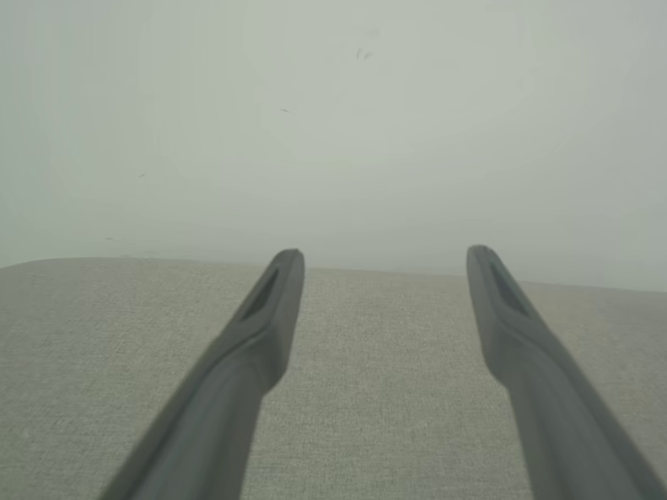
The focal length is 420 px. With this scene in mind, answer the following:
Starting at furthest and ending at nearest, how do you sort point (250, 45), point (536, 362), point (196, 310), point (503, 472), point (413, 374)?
1. point (250, 45)
2. point (196, 310)
3. point (413, 374)
4. point (503, 472)
5. point (536, 362)

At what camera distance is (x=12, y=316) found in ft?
1.327

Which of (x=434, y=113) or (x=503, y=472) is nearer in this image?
(x=503, y=472)

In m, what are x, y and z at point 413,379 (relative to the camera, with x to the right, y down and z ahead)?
(0.064, 0.102, 0.327)

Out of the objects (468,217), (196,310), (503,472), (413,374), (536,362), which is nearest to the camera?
(536,362)

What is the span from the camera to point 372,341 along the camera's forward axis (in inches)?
14.63

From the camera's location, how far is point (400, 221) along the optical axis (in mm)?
668

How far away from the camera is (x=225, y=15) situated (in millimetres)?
564

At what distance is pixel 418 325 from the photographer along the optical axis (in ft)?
1.299

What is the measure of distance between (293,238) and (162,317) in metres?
0.311

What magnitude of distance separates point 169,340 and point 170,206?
36.6 centimetres

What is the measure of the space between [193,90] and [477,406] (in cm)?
55.1

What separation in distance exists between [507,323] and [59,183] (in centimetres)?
76.6

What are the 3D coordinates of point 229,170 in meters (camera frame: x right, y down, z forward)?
(-0.153, -0.121, 0.655)

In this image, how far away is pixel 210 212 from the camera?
68.5 cm

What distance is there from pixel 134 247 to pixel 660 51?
882 mm

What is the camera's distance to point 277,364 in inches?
3.48

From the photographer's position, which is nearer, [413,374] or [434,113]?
[413,374]

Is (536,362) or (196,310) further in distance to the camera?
(196,310)

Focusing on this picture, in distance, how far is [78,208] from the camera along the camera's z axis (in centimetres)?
70.3

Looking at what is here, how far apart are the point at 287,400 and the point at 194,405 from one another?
9.83 inches

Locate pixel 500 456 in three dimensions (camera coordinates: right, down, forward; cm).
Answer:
(11.0, 13.7, 26.4)

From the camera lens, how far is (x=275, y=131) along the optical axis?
0.623 m
